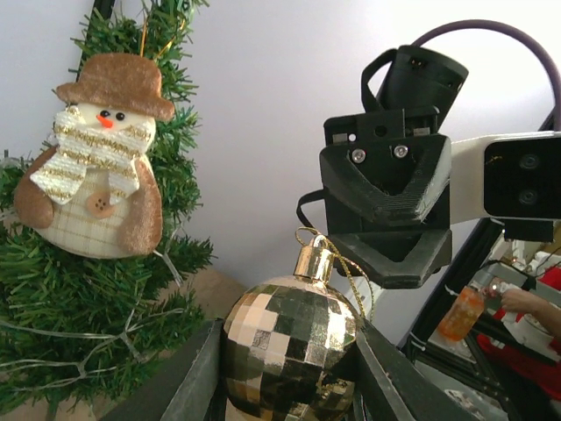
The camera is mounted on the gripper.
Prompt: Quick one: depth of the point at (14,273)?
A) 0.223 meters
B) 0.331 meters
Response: A) 0.223 meters

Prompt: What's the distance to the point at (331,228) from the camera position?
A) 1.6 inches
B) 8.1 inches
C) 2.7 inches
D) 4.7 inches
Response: B) 8.1 inches

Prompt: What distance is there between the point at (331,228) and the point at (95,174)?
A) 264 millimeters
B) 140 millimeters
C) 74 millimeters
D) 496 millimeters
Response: B) 140 millimeters

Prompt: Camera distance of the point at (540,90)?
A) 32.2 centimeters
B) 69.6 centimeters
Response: B) 69.6 centimeters

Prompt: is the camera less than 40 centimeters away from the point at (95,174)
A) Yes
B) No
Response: A) Yes

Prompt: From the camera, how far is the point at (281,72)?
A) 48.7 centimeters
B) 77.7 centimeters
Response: B) 77.7 centimeters

